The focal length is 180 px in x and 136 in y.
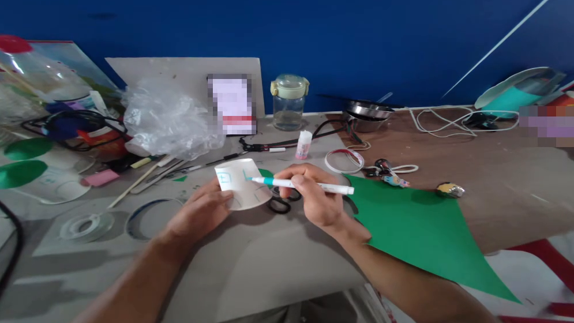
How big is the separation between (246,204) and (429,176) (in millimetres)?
397

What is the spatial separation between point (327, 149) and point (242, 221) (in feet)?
0.867

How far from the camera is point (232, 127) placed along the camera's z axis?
1.330ft

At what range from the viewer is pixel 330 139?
0.456 m

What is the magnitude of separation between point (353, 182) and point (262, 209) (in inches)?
7.50

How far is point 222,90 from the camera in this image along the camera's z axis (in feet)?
1.257

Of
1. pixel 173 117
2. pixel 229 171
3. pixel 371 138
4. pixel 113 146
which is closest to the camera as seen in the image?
pixel 229 171

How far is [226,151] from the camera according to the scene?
41.5 cm

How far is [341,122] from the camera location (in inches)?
19.95

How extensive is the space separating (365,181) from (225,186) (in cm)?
27.2

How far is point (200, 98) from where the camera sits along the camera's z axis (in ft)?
1.221

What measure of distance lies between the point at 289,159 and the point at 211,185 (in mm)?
185

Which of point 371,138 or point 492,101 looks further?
point 492,101

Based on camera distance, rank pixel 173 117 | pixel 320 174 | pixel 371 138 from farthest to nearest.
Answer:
pixel 371 138
pixel 173 117
pixel 320 174

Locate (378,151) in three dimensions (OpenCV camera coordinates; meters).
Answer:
(0.227, -0.031, 0.439)

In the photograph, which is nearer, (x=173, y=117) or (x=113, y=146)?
(x=173, y=117)

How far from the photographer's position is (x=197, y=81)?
370 millimetres

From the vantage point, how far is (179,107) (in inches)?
13.84

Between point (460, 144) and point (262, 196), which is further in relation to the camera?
point (460, 144)

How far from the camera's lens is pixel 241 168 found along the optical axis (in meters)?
0.238

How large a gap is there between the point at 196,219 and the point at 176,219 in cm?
2.4

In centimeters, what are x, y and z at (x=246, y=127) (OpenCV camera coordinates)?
(-9.1, -10.4, 42.3)

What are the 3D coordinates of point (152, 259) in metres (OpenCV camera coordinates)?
(-0.157, 0.153, 0.230)
